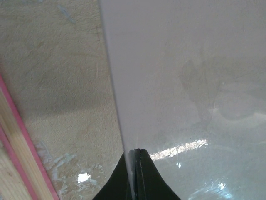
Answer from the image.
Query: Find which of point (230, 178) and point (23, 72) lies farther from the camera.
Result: point (230, 178)
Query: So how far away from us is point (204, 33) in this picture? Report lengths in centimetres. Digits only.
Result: 14.1
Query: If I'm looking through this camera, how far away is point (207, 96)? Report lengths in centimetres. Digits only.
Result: 15.4
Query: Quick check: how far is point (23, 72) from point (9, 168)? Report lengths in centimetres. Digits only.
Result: 7.1
